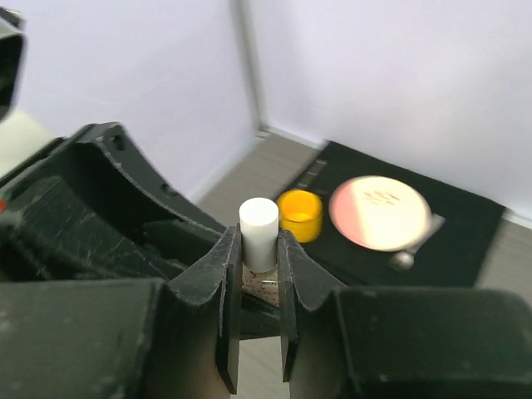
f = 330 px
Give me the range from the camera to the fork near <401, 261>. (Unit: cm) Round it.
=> approximately 66 cm
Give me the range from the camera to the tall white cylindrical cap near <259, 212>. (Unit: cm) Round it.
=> approximately 13 cm
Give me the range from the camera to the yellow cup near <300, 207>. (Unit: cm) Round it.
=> approximately 73 cm
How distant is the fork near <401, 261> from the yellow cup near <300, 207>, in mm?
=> approximately 237 mm
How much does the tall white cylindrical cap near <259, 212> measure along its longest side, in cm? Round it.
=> approximately 3 cm
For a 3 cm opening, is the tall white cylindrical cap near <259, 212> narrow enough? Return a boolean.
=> true
